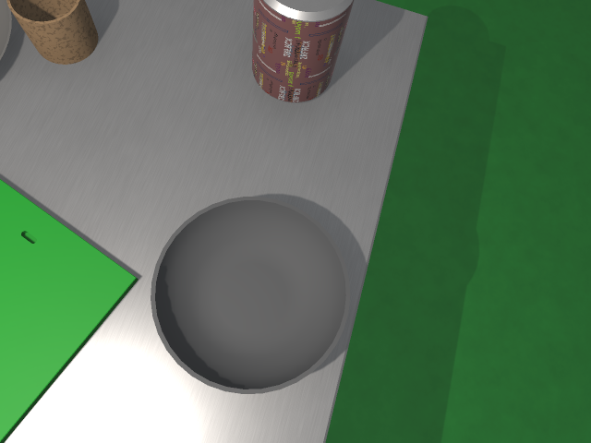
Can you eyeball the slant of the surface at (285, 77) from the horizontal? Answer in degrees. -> 90
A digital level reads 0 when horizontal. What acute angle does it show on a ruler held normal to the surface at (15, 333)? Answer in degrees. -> 90
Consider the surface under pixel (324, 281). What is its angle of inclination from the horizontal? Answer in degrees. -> 48
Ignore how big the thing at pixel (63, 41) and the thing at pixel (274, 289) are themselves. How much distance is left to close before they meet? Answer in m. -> 0.189
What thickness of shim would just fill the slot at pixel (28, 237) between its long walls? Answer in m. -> 0.005
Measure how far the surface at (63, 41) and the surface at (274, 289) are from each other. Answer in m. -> 0.267
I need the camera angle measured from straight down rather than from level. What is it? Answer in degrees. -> 19
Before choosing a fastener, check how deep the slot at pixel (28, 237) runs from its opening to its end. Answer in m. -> 0.004
